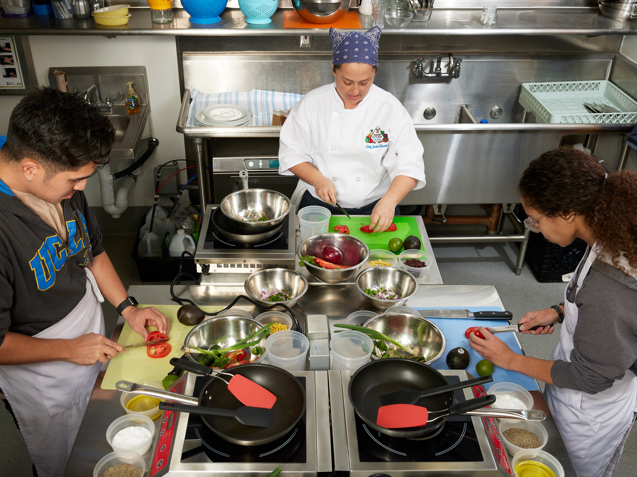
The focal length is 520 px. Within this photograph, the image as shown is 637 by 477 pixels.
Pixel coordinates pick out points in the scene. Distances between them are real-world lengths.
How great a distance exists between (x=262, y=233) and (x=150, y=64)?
2.17 meters

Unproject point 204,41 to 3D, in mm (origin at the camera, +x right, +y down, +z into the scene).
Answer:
(-780, -1350, 3534)

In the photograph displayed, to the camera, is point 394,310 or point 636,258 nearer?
point 636,258

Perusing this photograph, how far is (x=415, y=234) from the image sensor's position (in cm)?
236

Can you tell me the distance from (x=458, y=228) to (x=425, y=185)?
0.96 metres

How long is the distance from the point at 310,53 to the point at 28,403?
9.29 ft

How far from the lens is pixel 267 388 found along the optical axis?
4.51 ft

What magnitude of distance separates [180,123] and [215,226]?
49.4 inches

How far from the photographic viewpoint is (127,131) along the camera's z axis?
3307 millimetres

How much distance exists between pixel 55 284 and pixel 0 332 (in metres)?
0.22

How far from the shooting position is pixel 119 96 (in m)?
3.59

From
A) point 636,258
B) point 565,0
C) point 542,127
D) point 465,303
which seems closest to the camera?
point 636,258

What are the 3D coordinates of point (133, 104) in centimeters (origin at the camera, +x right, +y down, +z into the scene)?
(-126, -92, 352)

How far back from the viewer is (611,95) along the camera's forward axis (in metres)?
3.77

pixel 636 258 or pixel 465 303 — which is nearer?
pixel 636 258

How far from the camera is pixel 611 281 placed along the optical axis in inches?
55.0

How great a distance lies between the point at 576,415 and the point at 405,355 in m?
0.56

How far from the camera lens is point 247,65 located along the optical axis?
363 centimetres

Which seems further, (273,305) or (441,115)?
(441,115)

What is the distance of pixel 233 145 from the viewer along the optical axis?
3.39 m

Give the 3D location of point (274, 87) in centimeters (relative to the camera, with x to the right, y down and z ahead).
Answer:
(-32, -108, 371)

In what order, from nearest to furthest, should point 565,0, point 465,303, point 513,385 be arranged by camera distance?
point 513,385 < point 465,303 < point 565,0

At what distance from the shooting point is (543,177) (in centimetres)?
144
